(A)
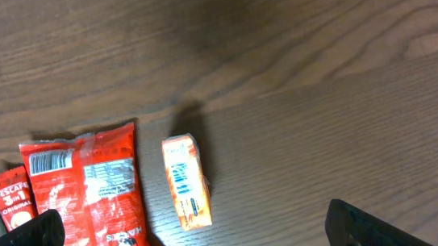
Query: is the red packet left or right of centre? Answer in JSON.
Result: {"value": "left"}
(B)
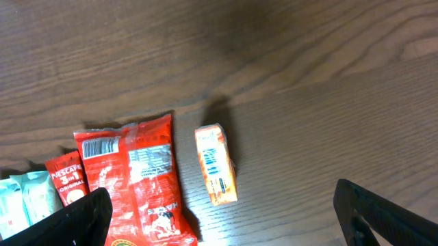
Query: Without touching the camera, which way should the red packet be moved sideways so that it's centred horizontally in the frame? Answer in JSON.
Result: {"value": "right"}
